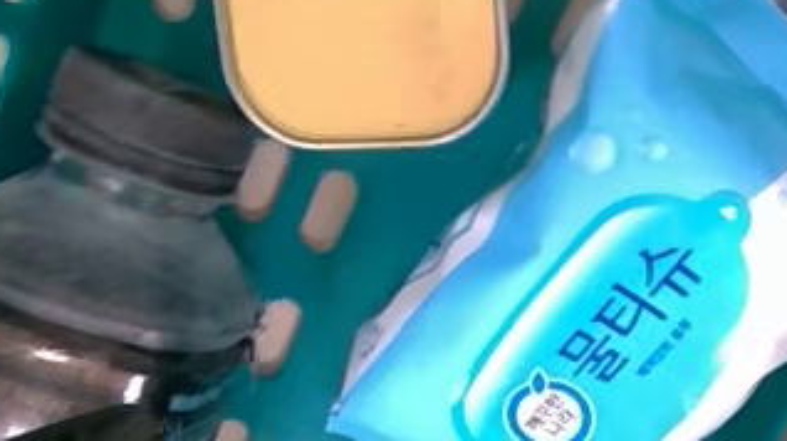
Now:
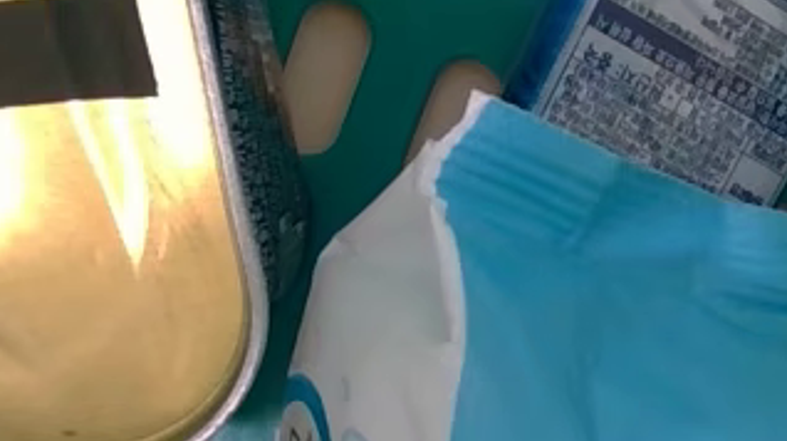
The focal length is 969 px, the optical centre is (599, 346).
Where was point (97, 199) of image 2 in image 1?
[432, 5]
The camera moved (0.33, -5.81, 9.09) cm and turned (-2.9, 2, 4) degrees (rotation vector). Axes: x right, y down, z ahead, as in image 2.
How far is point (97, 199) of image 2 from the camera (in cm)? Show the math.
Same point in image 1: (432, 5)
Lens distortion: small
Without the rotation = (432, 5) rotated by (2.9, -2, -4) degrees = (368, -40)
Parallax in x = 368 − 97 = 271 px
Pixels from centre = 368 − 599 = -231 px
Depth = (focal length × move right − pixels from centre × move ahead) ÷ parallax = (969 × 0.33 − (-231) × 9.09) ÷ 271 = (319.77 − (-2099.79)) ÷ 271 = 2419.56 ÷ 271 = 8.9 cm
